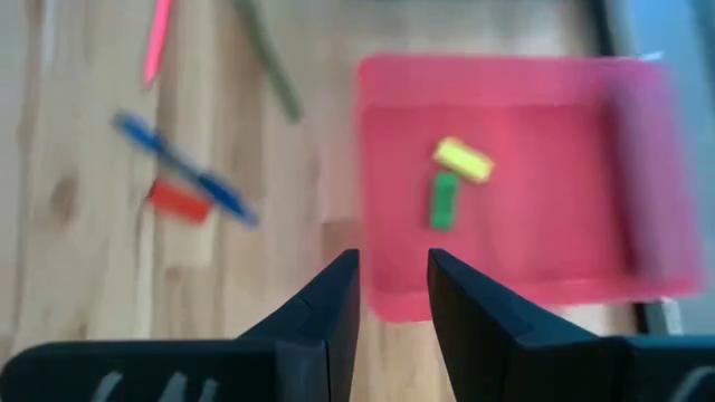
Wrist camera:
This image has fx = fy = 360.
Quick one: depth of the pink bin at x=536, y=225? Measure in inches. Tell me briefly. Around 12.9 inches.
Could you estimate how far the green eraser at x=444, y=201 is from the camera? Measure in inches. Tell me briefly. I'd say 12.2 inches.
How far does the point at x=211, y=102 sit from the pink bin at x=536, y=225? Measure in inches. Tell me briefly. The distance is about 12.0 inches.
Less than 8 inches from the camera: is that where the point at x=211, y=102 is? no
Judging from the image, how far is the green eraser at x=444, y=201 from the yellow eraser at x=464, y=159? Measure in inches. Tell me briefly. Roughly 1.7 inches.
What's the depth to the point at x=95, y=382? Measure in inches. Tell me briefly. 1.4 inches, roughly.
